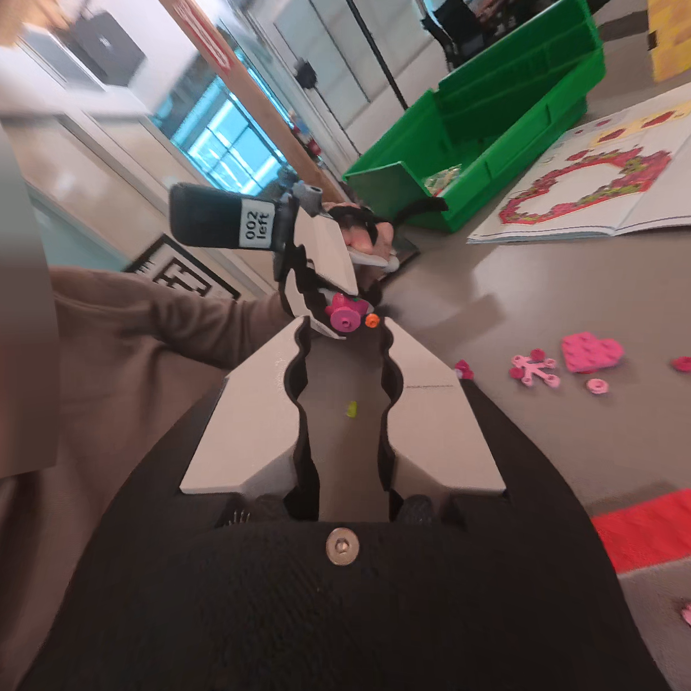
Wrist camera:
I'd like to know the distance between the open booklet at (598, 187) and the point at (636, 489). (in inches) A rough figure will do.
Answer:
They're about 9 inches apart.
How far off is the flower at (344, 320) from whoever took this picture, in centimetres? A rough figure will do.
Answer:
The flower at (344, 320) sits about 15 centimetres away.
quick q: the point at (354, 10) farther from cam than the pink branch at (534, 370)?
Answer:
Yes
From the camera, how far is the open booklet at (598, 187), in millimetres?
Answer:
It's about 231 millimetres away.
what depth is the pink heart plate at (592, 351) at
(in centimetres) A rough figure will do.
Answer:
Estimated at 15 centimetres.
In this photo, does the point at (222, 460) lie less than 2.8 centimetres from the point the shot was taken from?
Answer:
No
